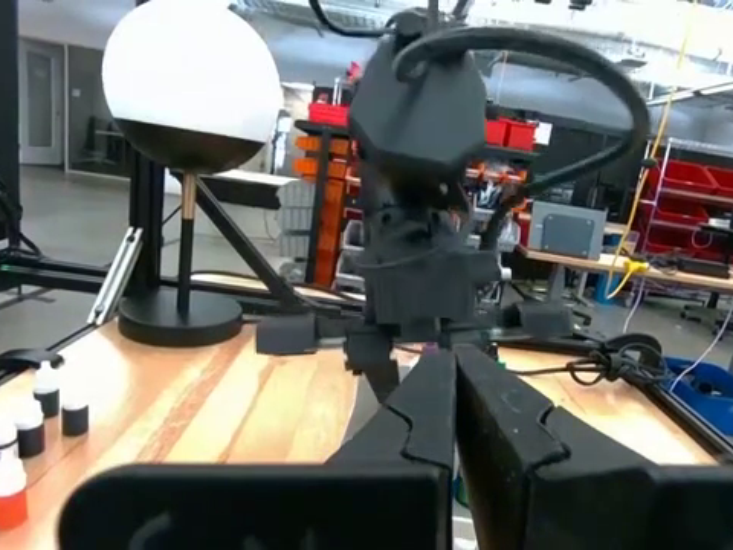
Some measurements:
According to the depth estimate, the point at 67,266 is 784 mm from the camera.
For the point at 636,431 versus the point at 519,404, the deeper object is the point at 636,431.
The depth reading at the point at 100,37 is 4951 mm.
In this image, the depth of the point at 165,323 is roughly 620 mm.
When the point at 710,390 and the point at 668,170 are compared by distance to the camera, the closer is the point at 710,390.
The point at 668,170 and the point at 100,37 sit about 5207 mm from each other.
